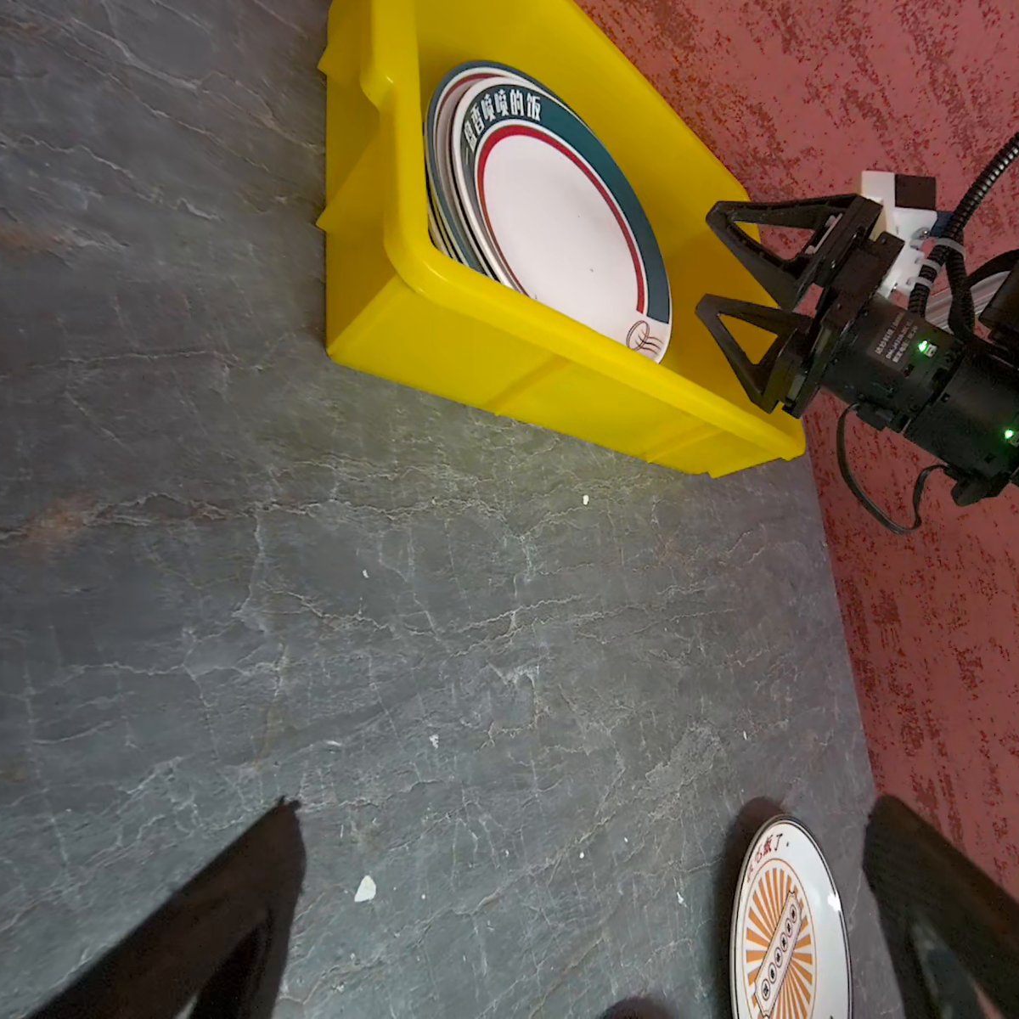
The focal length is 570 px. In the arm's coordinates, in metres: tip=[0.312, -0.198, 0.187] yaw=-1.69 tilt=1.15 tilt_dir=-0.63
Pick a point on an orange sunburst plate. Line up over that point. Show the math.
Orange sunburst plate: at (786, 926)
Spot straight below the gripper: (221, 815)
Error right in the picture ≈ 0.401 m
Error up in the picture ≈ -0.077 m
Picture right, in the arm's axes = (cos(yaw), sin(yaw)) = (cos(-1.69), sin(-1.69)) = (-0.119, -0.993)
Picture up, in the arm's axes = (-sin(yaw), cos(yaw)) = (0.993, -0.119)
Move = error right × picture right + error up × picture up = 0.401 × (-0.119, -0.993) + (-0.077) × (0.993, -0.119) = (-0.124, -0.389) m
Goal = tip + move = (0.312, -0.198) + (-0.124, -0.389) = (0.188, -0.587) m
Distance to move = √((-0.124)² + (-0.389)²) = 0.408 m
Lined up before the move (within 0.02 m)? 0.408 ≥ 0.02, so no
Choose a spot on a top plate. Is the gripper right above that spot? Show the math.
Top plate: at (561, 220)
Spot straight below the gripper: (221, 815)
Error right in the picture ≈ 0.107 m
Error up in the picture ≈ 0.332 m
Picture right, in the arm's axes = (cos(yaw), sin(yaw)) = (cos(-1.69), sin(-1.69)) = (-0.119, -0.993)
Picture up, in the arm's axes = (-sin(yaw), cos(yaw)) = (0.993, -0.119)
Move = error right × picture right + error up × picture up = 0.107 × (-0.119, -0.993) + 0.332 × (0.993, -0.119) = (0.317, -0.146) m
Goal = tip + move = (0.312, -0.198) + (0.317, -0.146) = (0.629, -0.344) m
Distance to move = √(0.317² + (-0.146)²) = 0.349 m
Lined up (within 0.02 m)? 0.349 ≥ 0.02, so no
